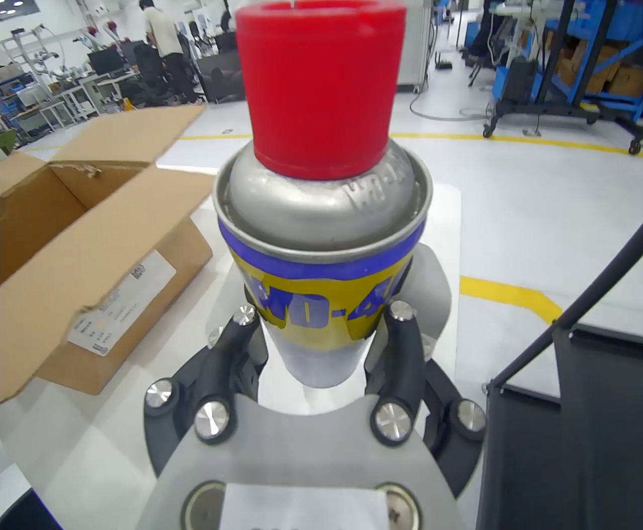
How much is the distance from pixel <485, 248> to the spray can near <321, 226>, in centimeters?
130.0 cm

Need the farther of pixel <327, 366> and the spray can near <321, 226> from the camera.
pixel <327, 366>

For the log: distance between pixel <475, 93> and pixel <410, 212>, in centimeters?
341.4 cm

What's the range from the camera to pixel <485, 248>, in centimeters?
108.3 cm

When you look at this picture and think about how far things are from the camera, which would you say is nearer, pixel <478, 181> or pixel <410, 212>?
pixel <410, 212>

Range to pixel <475, 93>, in centimeters?
242.1 cm

